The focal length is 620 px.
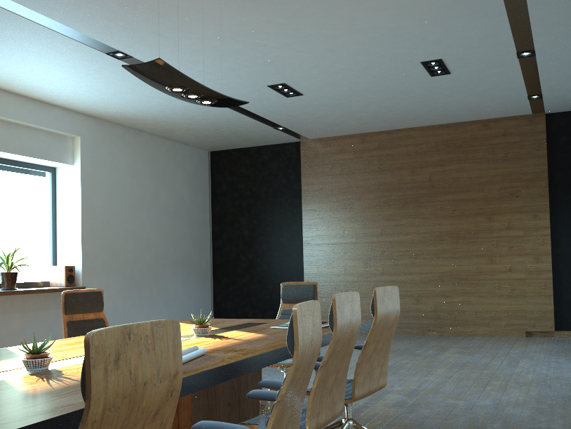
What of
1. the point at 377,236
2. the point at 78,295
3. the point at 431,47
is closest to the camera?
the point at 78,295

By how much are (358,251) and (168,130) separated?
4.05 meters

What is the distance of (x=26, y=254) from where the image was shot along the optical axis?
9.24 meters

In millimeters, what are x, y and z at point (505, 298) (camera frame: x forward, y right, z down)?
(10313, 3702, 1404)

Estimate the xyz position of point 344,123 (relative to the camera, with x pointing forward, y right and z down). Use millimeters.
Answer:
(10801, 1016, -1563)

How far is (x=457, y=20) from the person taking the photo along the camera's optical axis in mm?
6313

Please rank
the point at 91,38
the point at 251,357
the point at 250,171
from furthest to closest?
the point at 250,171
the point at 91,38
the point at 251,357

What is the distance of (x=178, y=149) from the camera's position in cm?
1207

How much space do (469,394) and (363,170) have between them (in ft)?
20.4

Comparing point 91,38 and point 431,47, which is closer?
point 91,38

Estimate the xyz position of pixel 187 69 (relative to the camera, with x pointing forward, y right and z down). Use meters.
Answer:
(7.73, -1.20, -1.77)

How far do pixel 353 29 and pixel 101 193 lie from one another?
529cm

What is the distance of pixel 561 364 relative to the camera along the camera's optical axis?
742 cm

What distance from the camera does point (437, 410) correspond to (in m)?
5.27

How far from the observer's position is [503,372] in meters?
6.97

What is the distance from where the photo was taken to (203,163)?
12.8 meters

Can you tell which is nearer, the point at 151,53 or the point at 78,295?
the point at 78,295

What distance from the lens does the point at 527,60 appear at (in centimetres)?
763

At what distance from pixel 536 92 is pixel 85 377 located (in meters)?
8.82

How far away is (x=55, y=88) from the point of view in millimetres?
8421

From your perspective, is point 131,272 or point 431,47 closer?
point 431,47

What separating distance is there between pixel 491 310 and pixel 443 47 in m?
5.11

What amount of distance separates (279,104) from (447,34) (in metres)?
3.33
